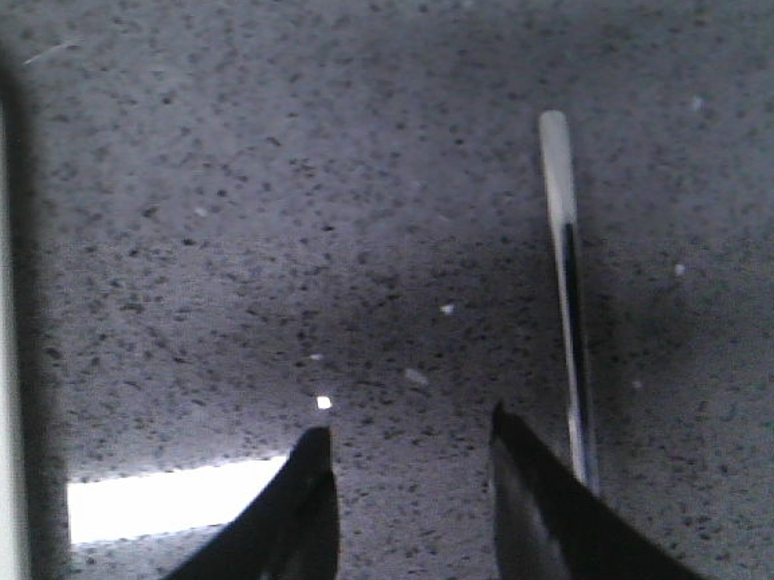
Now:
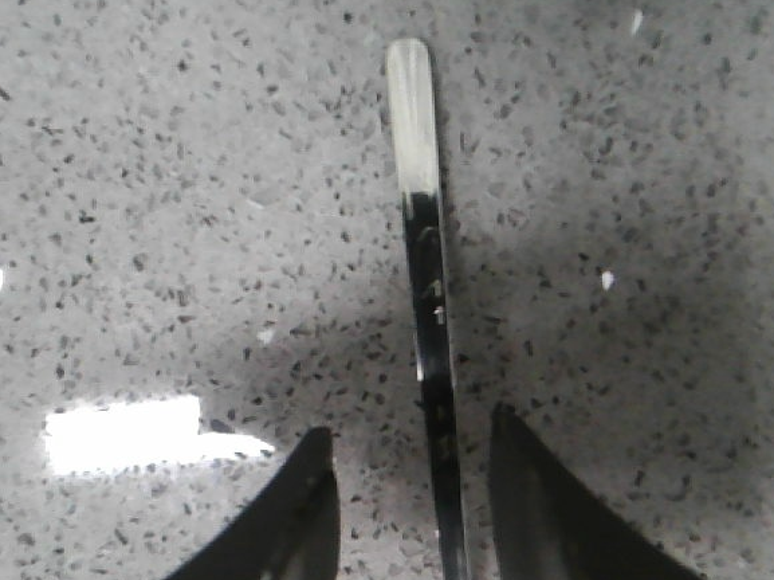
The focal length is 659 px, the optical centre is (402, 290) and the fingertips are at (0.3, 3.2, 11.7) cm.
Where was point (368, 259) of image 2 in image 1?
[519, 255]
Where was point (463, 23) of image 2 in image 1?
[586, 101]
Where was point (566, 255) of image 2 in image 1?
[653, 252]
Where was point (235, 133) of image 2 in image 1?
[434, 169]
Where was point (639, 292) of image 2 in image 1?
[701, 278]
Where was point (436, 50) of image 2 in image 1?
[569, 118]
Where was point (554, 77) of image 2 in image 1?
[645, 136]
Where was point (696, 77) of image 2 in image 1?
[734, 138]
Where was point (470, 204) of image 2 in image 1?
[589, 218]
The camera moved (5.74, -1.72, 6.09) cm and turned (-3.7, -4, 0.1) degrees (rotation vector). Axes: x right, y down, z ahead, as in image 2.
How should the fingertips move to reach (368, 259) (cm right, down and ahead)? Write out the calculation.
In image 1: (519, 255)
Lens distortion: small
With the camera's turn undone = (519, 255) rotated by (3.7, 4, -0.1) degrees = (568, 211)
Parallax in x = 568 - 368 = 200 px
Pixels from centre = 568 - 402 = 166 px
Depth = (focal length * move right - pixels from centre * move ahead) / parallax = (659 * 5.74 - 166 * 6.09) / 200 = (3782.66 - 1010.94) / 200 = 2771.72 / 200 = 13.9 cm
Right of the camera = (x - centre x) * depth / focal length = (368 - 402) * 13.9 / 659 = -0.7 cm
Down from the camera = (y - centre y) * depth / focal length = (259 - 290) * 13.9 / 659 = -0.7 cm
From the fingertips = (right, down, depth) - fingertips = (-0.7, -0.7, 13.9) - (0.3, 3.2, 11.7) = (-1.0, -3.9, 2.2) cm
Between the fingers? no
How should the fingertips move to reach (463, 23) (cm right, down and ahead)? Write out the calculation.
In image 1: (586, 101)
Lens distortion: small
With the camera's turn undone = (586, 101) rotated by (3.7, 4, -0.1) degrees = (641, 49)
Parallax in x = 641 - 463 = 178 px
Pixels from centre = 641 - 402 = 239 px
Depth = (focal length * move right - pixels from centre * move ahead) / parallax = (659 * 5.74 - 239 * 6.09) / 178 = (3782.66 - 1455.51) / 178 = 2327.15 / 178 = 13.1 cm
Right of the camera = (x - centre x) * depth / focal length = (463 - 402) * 13.1 / 659 = 1.2 cm
Down from the camera = (y - centre y) * depth / focal length = (23 - 290) * 13.1 / 659 = -5.3 cm
From the fingertips = (right, down, depth) - fingertips = (1.2, -5.3, 13.1) - (0.3, 3.2, 11.7) = (0.9, -8.5, 1.4) cm
Between the fingers? no
